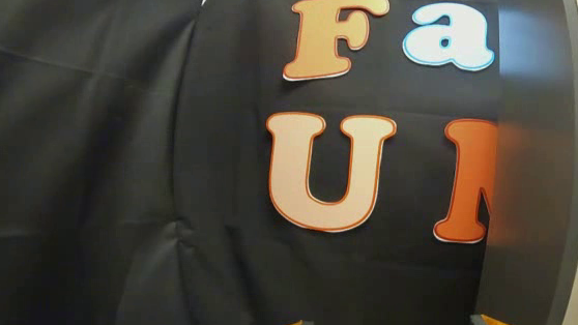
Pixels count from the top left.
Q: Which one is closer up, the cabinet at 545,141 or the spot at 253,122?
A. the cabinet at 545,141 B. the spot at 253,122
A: A
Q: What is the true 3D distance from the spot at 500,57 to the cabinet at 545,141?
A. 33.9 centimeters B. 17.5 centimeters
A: A
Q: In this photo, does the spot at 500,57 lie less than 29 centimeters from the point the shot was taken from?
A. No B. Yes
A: A
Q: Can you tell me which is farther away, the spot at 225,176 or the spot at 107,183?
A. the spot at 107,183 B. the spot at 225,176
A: B
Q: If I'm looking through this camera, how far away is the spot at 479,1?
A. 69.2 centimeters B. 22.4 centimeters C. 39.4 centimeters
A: A
